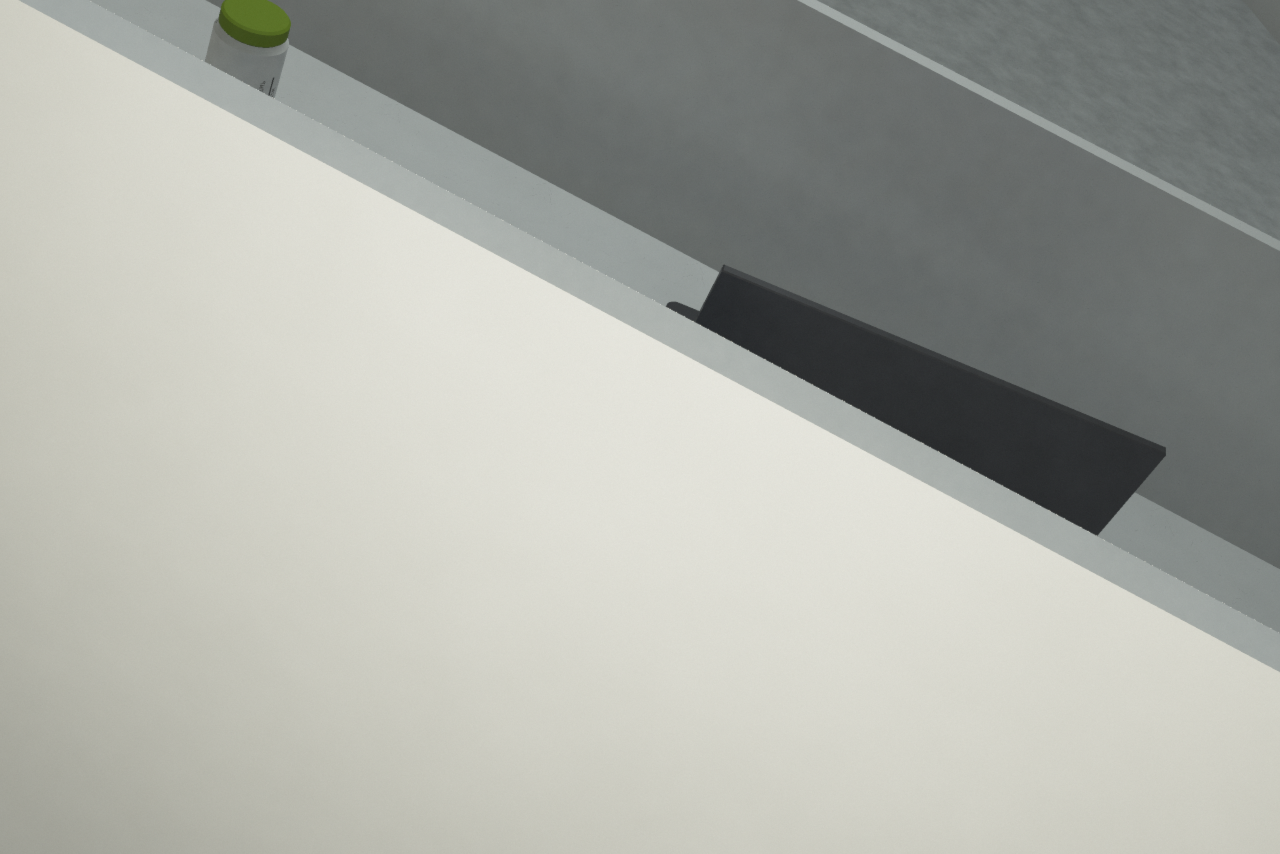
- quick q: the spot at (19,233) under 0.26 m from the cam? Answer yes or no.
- no
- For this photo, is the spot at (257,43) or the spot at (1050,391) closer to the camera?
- the spot at (257,43)
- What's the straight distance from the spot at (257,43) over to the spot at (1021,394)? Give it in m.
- Roughly 0.66 m in a straight line.
